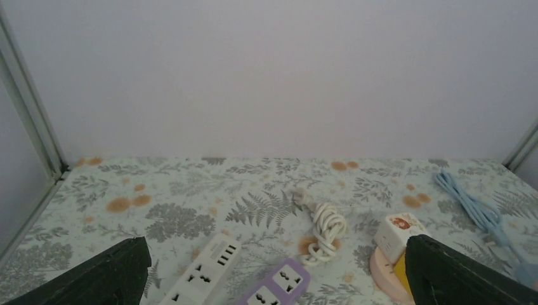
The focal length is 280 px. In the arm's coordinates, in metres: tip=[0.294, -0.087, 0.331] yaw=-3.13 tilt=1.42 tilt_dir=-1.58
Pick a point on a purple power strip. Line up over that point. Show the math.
Purple power strip: pixel (281, 288)
Where the gripper would land: below the picture
Offset right in the picture ≈ 0.047 m
Offset up in the picture ≈ 0.153 m
Picture right, in the arm's axes = (cos(yaw), sin(yaw)) = (cos(-3.13), sin(-3.13)) = (-1.000, -0.012)
Picture up, in the arm's axes = (-sin(yaw), cos(yaw)) = (0.012, -1.000)
Move = offset right × picture right + offset up × picture up = 0.047 × (-1.000, -0.012) + 0.153 × (0.012, -1.000) = (-0.045, -0.154) m
New position = tip + move = (0.294, -0.087) + (-0.045, -0.154) = (0.249, -0.241) m
Length of the move = √((-0.045)² + (-0.154)²) = 0.160 m
Lined up before the move (within 0.02 m)? 0.160 ≥ 0.02, so no
